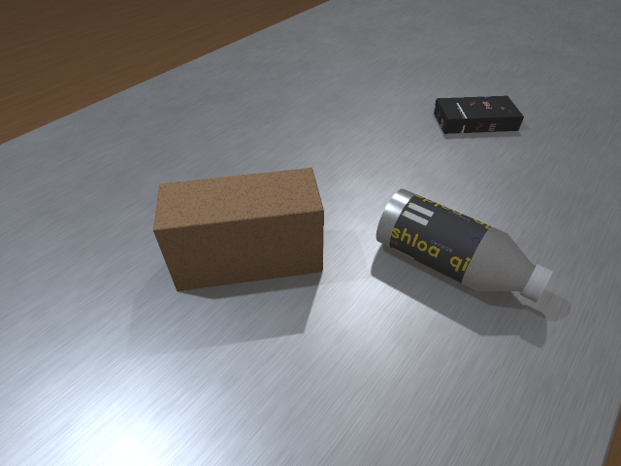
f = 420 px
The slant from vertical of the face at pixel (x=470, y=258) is 35 degrees.
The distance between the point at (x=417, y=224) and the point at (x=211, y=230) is 18.0 cm.
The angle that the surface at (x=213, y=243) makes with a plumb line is 0 degrees.
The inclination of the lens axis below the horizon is 46 degrees.
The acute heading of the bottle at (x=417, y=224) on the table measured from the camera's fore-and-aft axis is 53 degrees.
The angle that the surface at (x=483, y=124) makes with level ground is 90 degrees.
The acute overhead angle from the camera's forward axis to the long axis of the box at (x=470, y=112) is 87 degrees.
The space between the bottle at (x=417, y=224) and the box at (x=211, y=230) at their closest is 5.4 cm.
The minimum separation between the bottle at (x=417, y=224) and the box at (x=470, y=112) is 18.5 cm.
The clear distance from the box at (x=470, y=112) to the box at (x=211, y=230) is 25.2 cm.
